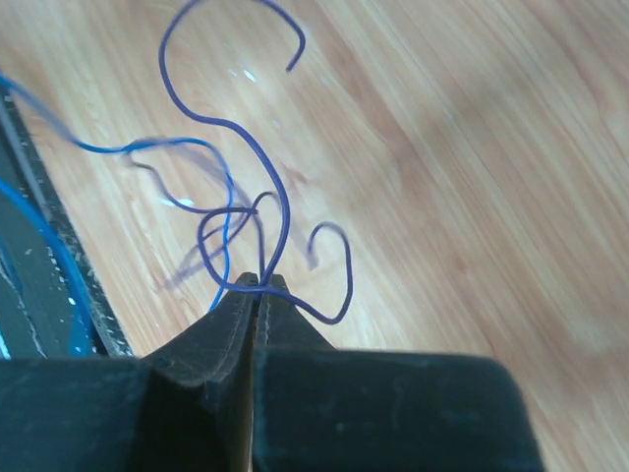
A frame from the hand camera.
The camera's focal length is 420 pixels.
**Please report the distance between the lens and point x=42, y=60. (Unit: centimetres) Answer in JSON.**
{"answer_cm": 35}

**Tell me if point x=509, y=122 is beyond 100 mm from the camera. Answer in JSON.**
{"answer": true}

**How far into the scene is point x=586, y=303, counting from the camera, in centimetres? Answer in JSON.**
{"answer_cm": 22}

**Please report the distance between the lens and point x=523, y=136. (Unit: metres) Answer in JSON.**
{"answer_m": 0.22}

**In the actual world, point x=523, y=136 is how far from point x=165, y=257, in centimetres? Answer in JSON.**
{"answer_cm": 25}

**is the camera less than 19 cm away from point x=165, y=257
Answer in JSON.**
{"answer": false}

